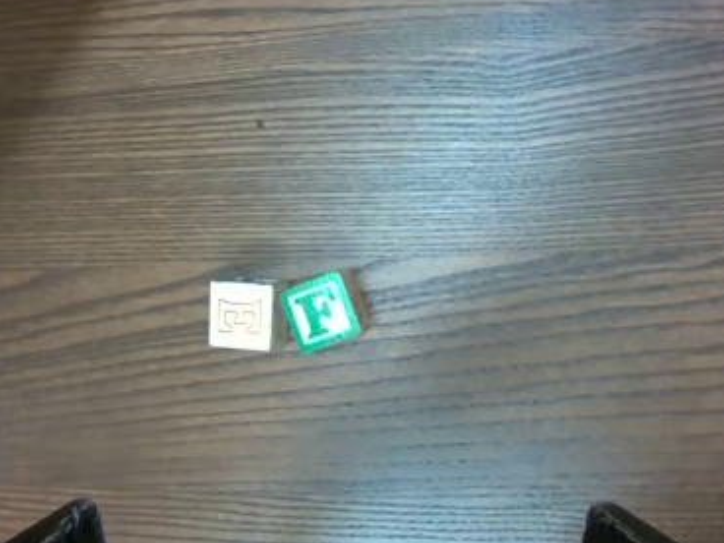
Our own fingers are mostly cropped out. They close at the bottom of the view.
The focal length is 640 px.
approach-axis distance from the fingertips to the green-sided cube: 184 mm
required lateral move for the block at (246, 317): left
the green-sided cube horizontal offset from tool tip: left by 7 mm
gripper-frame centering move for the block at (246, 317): left by 43 mm and down by 56 mm
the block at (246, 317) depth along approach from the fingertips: 190 mm
